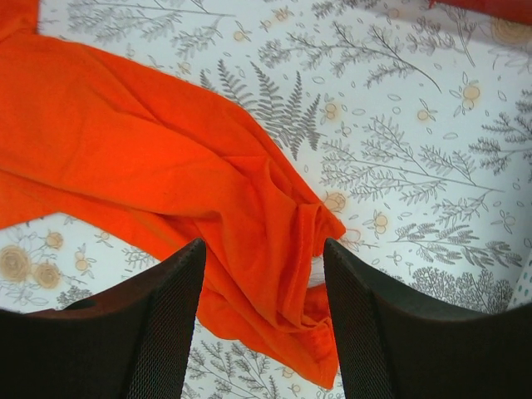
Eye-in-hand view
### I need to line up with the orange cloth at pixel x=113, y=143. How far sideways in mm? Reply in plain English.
Approximately 137 mm to the left.

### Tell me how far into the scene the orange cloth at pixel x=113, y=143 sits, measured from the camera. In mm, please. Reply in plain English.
Roughly 292 mm.

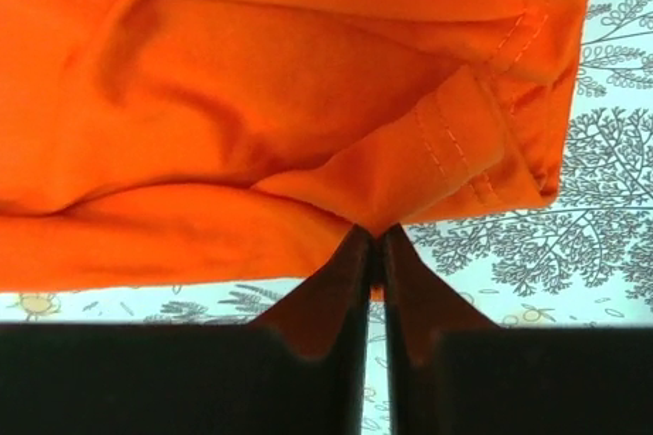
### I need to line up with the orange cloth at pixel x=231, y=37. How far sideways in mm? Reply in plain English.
Approximately 41 mm to the left.

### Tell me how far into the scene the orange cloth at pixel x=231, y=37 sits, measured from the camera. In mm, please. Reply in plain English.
Roughly 158 mm.

